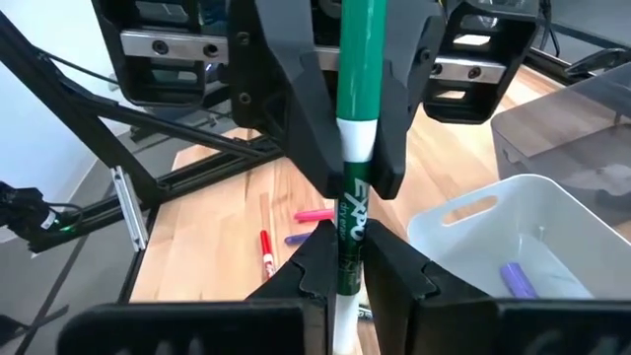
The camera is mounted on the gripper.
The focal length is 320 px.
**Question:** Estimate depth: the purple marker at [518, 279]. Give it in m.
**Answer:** Close to 0.29 metres.

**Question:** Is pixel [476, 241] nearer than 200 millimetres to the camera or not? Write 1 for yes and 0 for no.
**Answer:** 0

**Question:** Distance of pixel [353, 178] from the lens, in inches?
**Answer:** It's 4 inches away.

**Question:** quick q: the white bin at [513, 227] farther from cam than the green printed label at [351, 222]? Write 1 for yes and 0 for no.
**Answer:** 1

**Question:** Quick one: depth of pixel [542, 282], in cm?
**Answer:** Looks like 30 centimetres.

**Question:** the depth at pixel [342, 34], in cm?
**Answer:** 8 centimetres from the camera.

